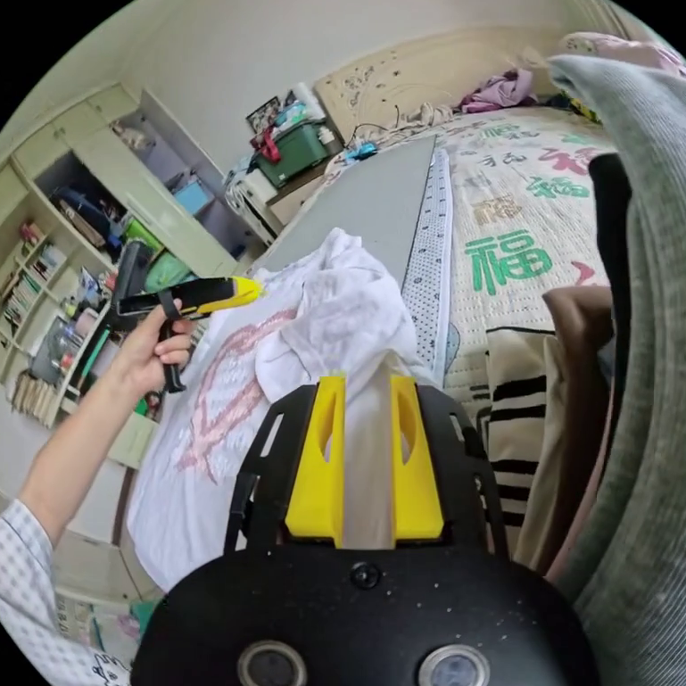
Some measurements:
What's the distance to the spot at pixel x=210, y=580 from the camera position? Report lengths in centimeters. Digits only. 3.6
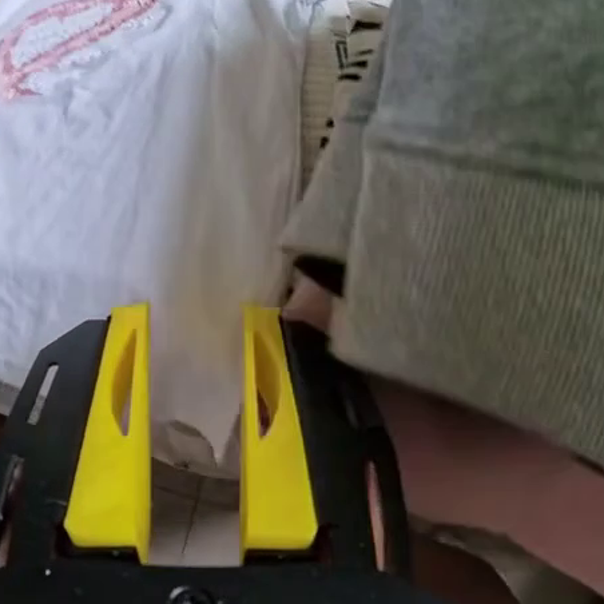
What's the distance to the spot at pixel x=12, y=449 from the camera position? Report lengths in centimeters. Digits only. 5.7
